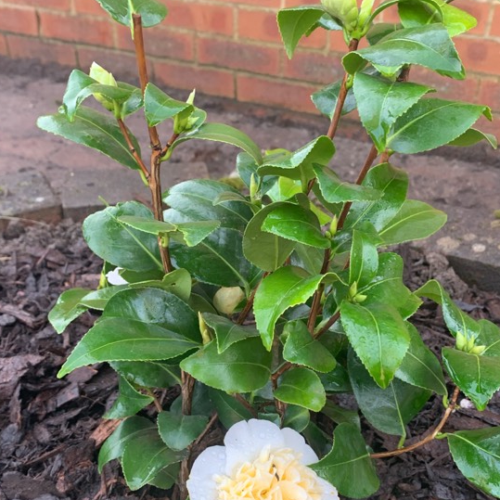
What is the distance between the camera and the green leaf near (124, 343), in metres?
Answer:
0.596
